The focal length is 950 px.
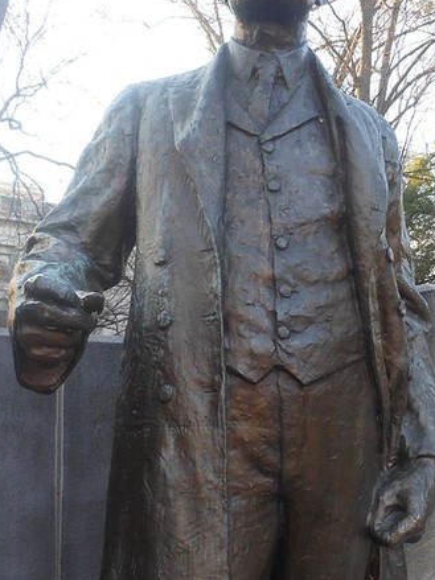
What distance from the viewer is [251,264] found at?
2254 mm

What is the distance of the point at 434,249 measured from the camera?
69.4ft

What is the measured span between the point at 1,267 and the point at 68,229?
13.6 meters

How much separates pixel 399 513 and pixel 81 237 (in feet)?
3.41

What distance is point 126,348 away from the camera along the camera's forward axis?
7.57 ft

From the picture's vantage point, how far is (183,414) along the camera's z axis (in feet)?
7.04

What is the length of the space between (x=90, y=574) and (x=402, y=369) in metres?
1.31

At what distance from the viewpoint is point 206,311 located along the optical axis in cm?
217

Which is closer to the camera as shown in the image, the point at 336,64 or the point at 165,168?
the point at 165,168

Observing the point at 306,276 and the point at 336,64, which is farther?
the point at 336,64

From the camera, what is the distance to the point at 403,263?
103 inches

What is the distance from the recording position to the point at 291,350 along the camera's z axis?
221 centimetres

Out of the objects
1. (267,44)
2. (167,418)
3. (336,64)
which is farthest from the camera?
(336,64)

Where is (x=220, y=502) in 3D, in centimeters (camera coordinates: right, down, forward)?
(1, 47, 211)

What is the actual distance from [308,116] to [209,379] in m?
0.76

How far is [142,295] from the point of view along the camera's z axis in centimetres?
226

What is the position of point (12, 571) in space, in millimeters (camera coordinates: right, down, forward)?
(-611, 841, 2887)

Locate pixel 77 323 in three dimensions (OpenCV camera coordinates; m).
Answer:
(-0.28, 0.07, 1.95)

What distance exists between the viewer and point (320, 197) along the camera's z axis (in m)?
2.35

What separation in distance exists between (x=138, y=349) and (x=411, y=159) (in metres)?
17.5

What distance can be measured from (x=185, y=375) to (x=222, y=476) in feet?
0.78

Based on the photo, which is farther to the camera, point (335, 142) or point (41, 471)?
point (41, 471)

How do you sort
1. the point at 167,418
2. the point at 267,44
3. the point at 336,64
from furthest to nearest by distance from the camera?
the point at 336,64, the point at 267,44, the point at 167,418
